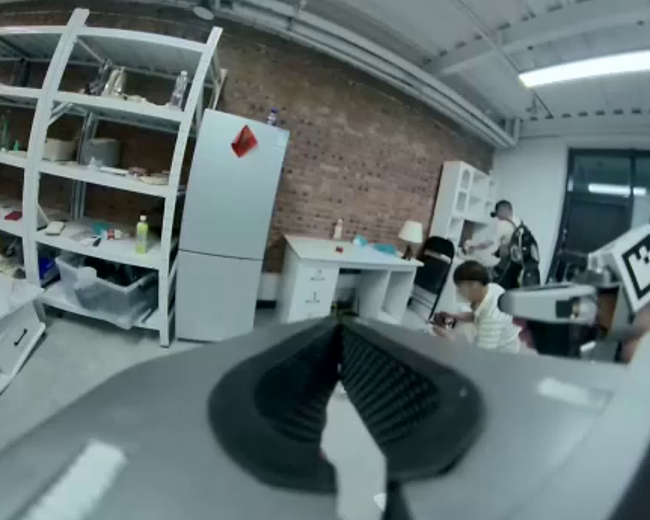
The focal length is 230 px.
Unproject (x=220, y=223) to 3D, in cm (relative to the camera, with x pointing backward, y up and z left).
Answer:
(-130.4, 20.1, 62.9)

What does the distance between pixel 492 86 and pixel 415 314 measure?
9.997 feet

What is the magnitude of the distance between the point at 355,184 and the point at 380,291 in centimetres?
110.1

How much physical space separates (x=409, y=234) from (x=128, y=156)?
253.8 centimetres

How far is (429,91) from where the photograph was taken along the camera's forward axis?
1.87 metres

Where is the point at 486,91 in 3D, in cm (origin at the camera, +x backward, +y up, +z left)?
(-201.4, 207.5, -211.4)

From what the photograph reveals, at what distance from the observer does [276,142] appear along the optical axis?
1248 millimetres

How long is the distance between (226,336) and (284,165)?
147.7cm

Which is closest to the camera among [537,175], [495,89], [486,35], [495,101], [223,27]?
[486,35]

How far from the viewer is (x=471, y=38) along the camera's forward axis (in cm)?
124.3

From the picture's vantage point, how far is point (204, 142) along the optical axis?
1.10m

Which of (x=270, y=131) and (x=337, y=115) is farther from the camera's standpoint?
(x=337, y=115)

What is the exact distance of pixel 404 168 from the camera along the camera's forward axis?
241.8 centimetres

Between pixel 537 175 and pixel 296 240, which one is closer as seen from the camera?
pixel 296 240

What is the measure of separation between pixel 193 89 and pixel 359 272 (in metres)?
2.15

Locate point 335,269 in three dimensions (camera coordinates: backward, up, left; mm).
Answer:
(-1785, -72, -81)

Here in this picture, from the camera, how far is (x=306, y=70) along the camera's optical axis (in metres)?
1.65

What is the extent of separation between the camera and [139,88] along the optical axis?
1217 millimetres

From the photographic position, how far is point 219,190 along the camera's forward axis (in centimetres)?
123.2

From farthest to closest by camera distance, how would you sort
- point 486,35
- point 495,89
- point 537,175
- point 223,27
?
point 537,175, point 495,89, point 223,27, point 486,35

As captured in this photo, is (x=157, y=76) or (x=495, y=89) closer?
(x=157, y=76)

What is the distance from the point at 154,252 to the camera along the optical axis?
127.8 centimetres

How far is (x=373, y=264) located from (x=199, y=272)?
128.8 cm
